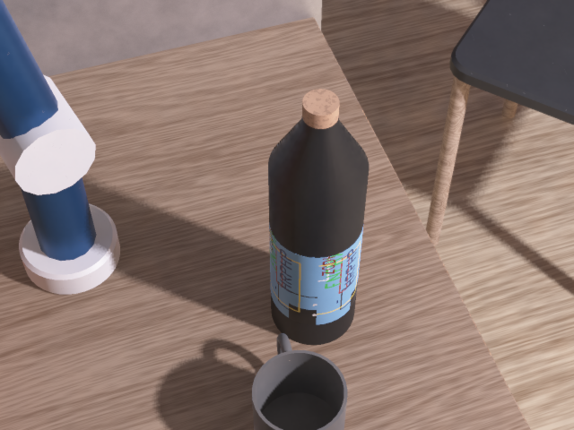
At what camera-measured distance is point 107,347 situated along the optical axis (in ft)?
3.373

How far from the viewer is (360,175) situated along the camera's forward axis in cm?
85.6

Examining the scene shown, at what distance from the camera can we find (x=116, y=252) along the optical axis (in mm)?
1075

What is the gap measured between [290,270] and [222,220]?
8.34 inches

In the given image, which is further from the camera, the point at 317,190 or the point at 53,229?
the point at 53,229

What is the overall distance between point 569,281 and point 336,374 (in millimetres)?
1027

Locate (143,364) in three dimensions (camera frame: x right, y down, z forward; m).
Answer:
(-0.145, 0.151, 1.016)

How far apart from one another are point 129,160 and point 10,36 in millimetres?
376

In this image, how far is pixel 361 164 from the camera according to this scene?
0.858 metres

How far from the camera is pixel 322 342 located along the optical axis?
102.7cm

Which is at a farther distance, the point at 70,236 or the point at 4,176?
the point at 4,176

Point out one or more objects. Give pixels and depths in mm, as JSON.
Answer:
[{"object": "bottle", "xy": [316, 223], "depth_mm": 867}]

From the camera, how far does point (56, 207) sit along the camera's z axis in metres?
0.982

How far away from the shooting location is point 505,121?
6.828 feet

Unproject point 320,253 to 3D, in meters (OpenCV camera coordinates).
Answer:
(0.030, 0.034, 0.901)

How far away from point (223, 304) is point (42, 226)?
20.4cm

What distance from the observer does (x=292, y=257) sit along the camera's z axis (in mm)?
917

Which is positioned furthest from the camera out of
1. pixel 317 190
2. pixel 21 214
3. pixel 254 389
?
pixel 21 214
